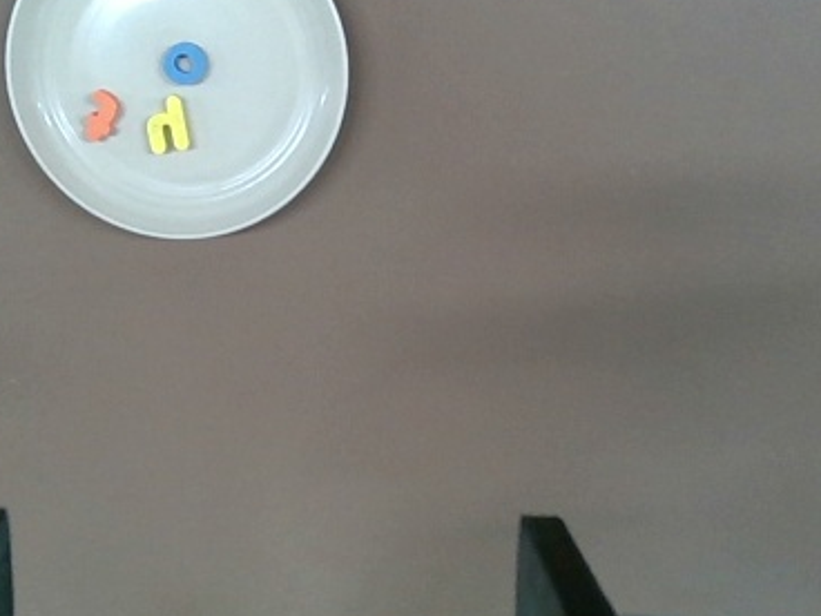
- What's the straight-line gap from fingertip to the beige plate seen at (248, 18) in mm? Roughly is fine. Leave out the unit. Not visible? Then just say 'not visible'.
= 397
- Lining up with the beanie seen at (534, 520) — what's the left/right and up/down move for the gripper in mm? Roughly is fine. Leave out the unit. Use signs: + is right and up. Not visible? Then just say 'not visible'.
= not visible
